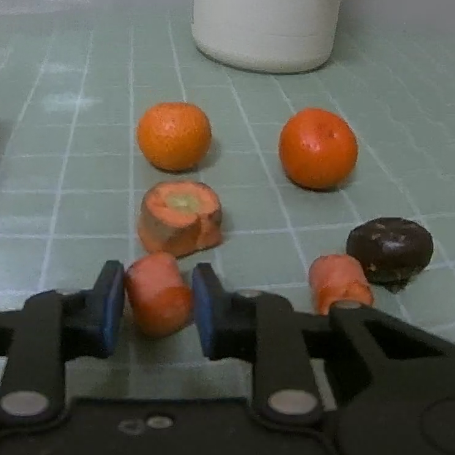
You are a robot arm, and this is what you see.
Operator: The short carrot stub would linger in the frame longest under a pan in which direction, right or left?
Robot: left
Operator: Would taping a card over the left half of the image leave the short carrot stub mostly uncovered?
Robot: no
